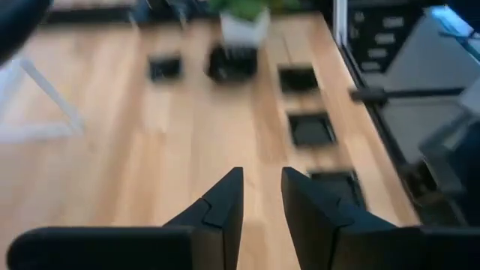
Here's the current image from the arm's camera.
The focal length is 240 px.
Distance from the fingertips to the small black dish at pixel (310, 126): twenty-seven centimetres.
